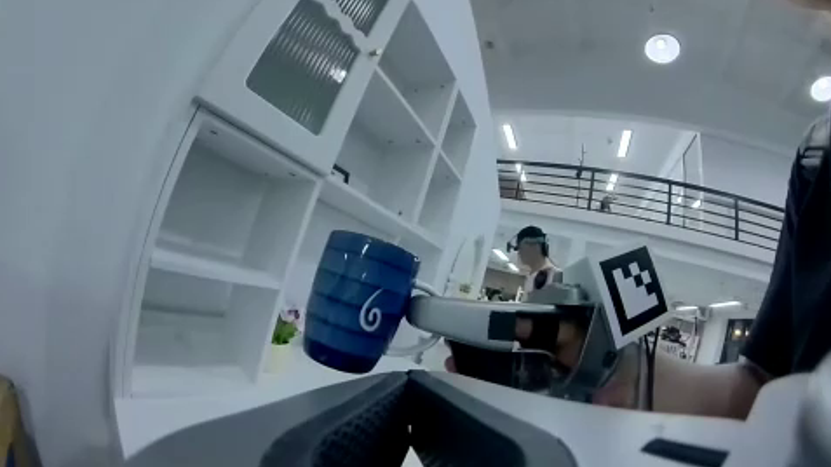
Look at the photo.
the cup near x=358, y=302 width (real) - 7.2cm.
